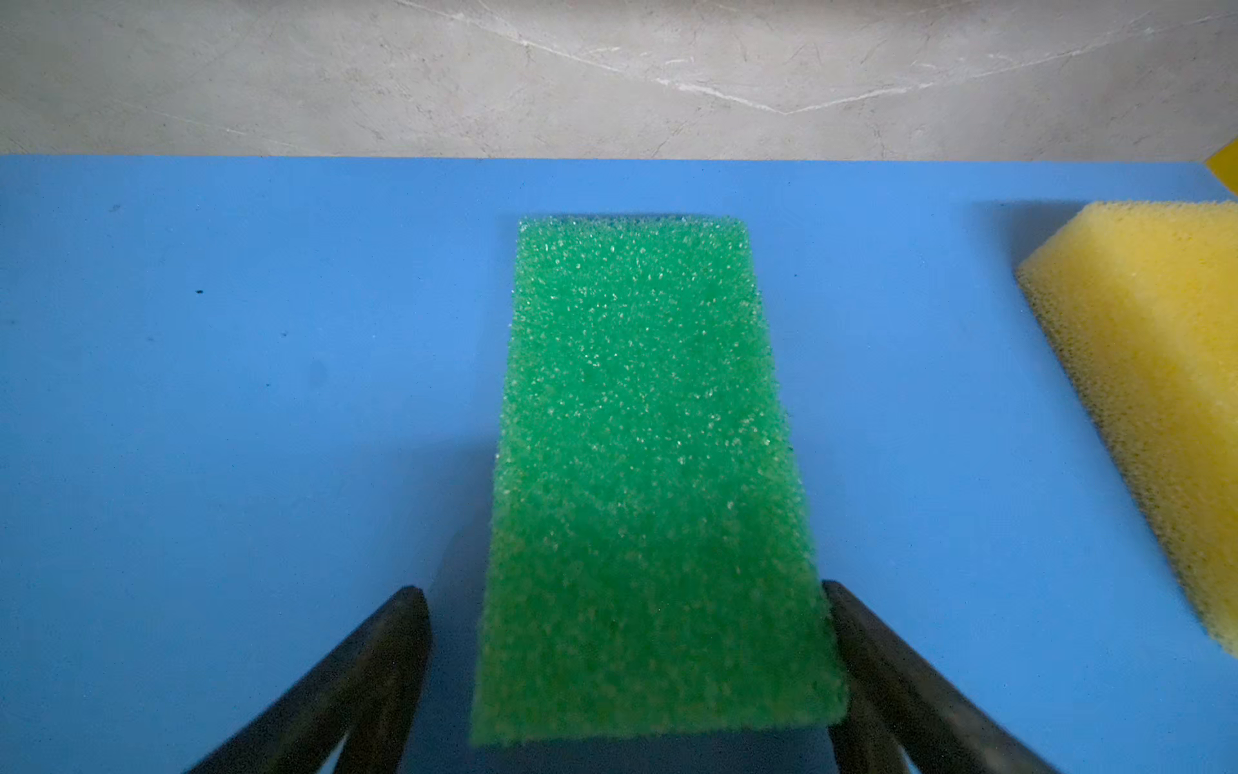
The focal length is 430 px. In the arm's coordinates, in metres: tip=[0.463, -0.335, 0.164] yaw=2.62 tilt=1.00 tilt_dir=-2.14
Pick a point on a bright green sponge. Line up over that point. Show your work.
Bright green sponge: at (642, 468)
Spot straight below the gripper: (618, 615)
Error right in the image ≈ 0.004 m
Error up in the image ≈ 0.025 m
Image right, in the arm's axes = (cos(yaw), sin(yaw)) = (cos(2.62), sin(2.62)) = (-0.867, 0.498)
Image up, in the arm's axes = (-sin(yaw), cos(yaw)) = (-0.498, -0.867)
Move = error right · image right + error up · image up = 0.004 · (-0.867, 0.498) + 0.025 · (-0.498, -0.867) = (-0.016, -0.020) m
Target = tip + move = (0.463, -0.335) + (-0.016, -0.020) = (0.447, -0.355) m
Length of the move = √((-0.016)² + (-0.020)²) = 0.026 m
Lined up before the move (within 0.02 m)? 0.026 ≥ 0.02, so no
